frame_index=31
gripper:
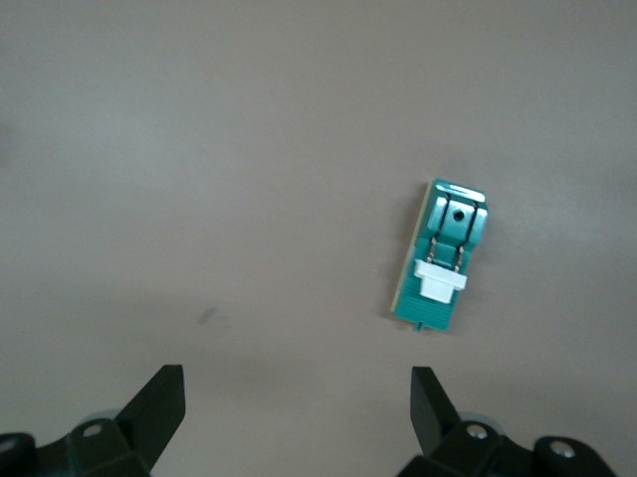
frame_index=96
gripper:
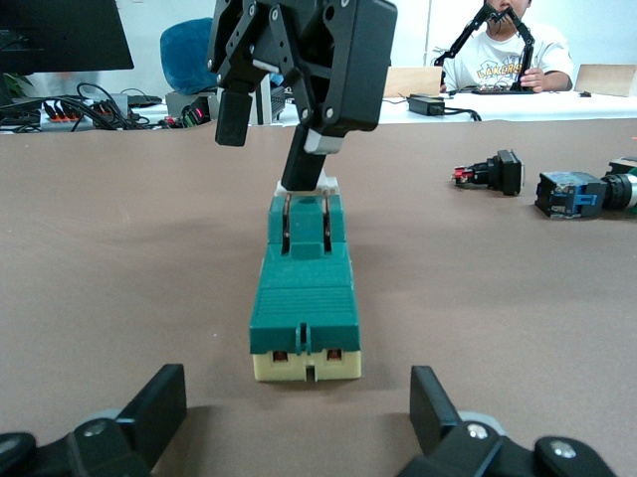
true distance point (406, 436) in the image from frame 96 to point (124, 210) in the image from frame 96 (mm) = 309
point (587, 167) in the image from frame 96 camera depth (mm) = 451
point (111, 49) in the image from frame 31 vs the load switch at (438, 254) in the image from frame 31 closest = load switch at (438, 254) in the image from frame 31
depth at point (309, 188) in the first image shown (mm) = 347
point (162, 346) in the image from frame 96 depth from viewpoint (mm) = 181
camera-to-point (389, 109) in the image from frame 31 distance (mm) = 345
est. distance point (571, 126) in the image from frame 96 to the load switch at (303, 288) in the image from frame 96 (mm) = 748
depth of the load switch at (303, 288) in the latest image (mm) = 170
